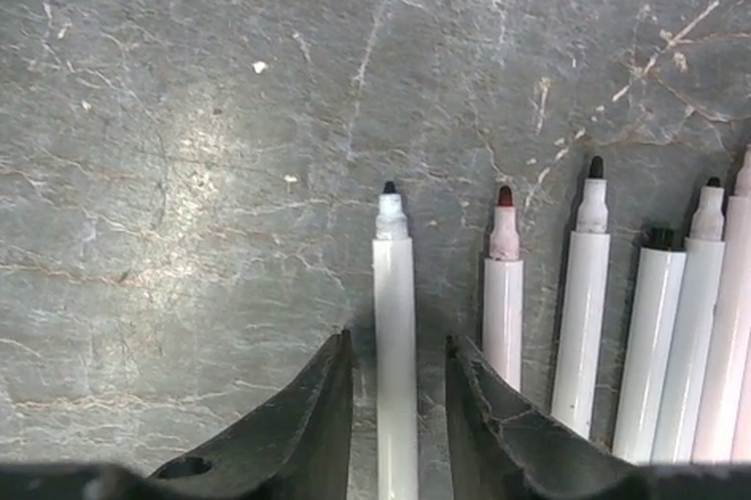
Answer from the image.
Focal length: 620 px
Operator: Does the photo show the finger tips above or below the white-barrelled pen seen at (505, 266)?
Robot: The finger tips appear below the white-barrelled pen seen at (505, 266) in the photo.
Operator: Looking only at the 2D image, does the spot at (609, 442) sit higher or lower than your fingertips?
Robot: The spot at (609, 442) is lower in the 2D image.
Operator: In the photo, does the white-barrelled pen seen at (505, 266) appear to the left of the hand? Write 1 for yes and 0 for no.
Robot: 0
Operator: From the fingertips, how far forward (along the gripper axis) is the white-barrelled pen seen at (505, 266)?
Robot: About 12 millimetres, forward only.
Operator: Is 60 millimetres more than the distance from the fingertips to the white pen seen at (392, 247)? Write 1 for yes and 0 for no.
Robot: 1
